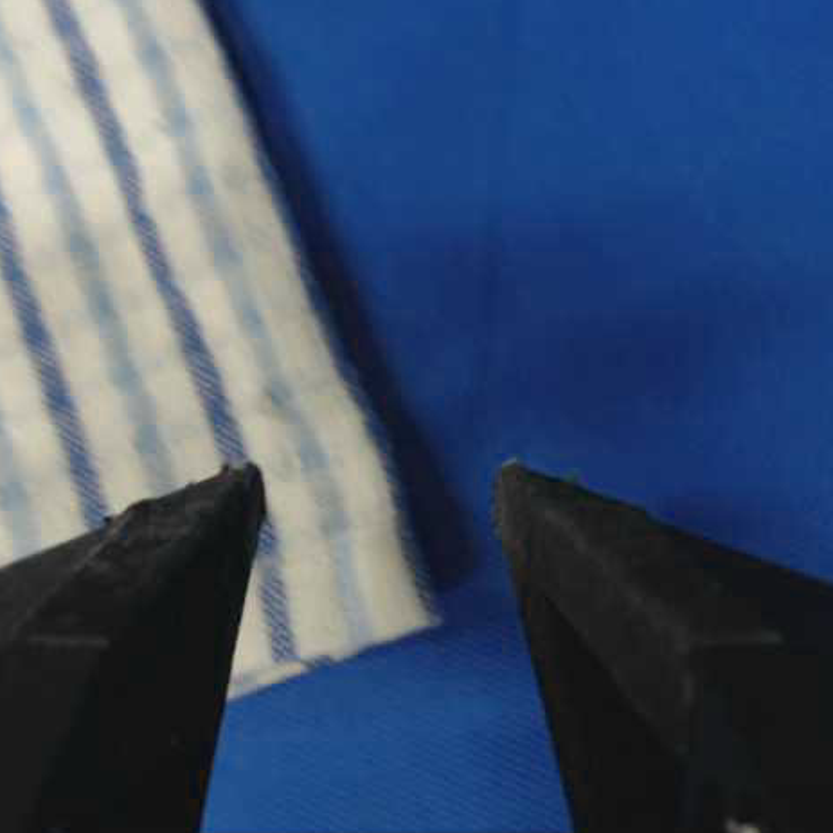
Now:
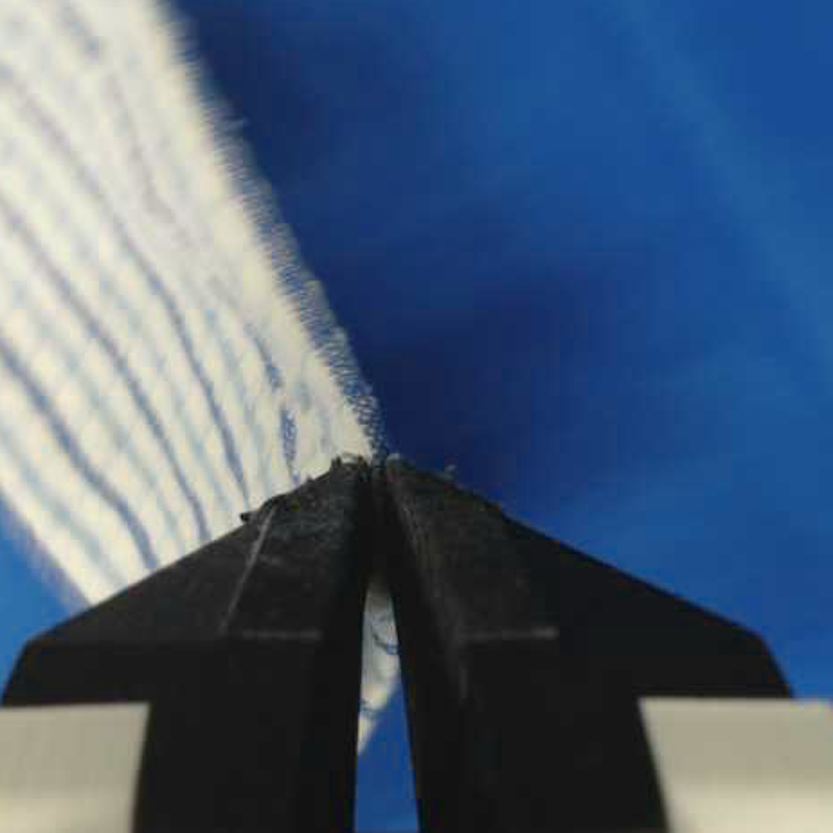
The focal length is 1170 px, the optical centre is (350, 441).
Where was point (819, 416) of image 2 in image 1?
out of view
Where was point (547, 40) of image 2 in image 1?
out of view
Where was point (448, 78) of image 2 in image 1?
out of view
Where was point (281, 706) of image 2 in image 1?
on the gripper
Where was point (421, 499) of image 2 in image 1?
on the gripper
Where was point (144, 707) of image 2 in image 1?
on the gripper
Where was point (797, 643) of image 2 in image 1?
out of view
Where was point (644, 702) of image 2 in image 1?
on the gripper
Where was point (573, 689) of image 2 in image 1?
on the gripper
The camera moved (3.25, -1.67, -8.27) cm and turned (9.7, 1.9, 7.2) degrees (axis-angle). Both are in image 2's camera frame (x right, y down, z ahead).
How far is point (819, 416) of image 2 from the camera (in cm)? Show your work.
Same point in image 1: out of view, so can't triangulate
Estimated depth ≈ 28.3 cm
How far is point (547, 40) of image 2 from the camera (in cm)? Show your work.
Same point in image 1: out of view, so can't triangulate
Estimated depth ≈ 31.8 cm
